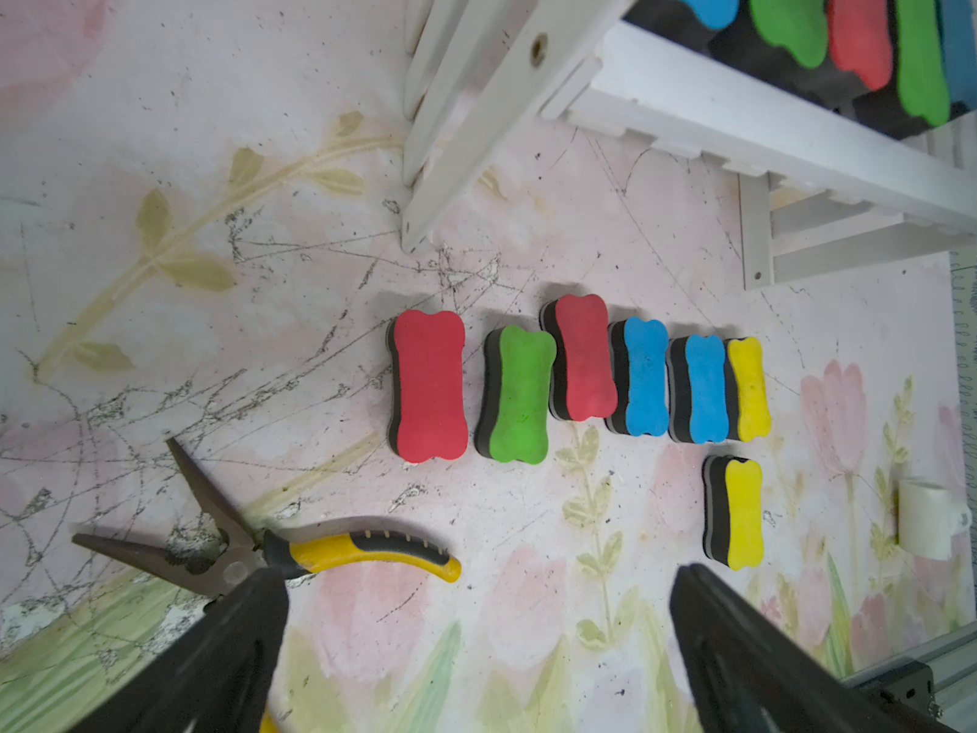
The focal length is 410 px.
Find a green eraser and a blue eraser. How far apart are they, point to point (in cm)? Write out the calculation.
Green eraser: pixel (517, 352), depth ≈ 23.1 cm
Blue eraser: pixel (697, 355), depth ≈ 28.8 cm
Offset across the image ≈ 13.1 cm
Depth offset = 28.8 - 23.1 = 5.7 cm
Straight-line distance = sqrt(offset across the image^2 + depth offset^2) = sqrt(13.1^2 + 5.7^2) = 14.3 cm
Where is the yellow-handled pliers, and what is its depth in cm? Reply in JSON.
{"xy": [208, 578], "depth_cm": 17.3}
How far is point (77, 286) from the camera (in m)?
0.171
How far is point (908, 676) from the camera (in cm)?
37.6
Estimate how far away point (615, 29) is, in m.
0.105
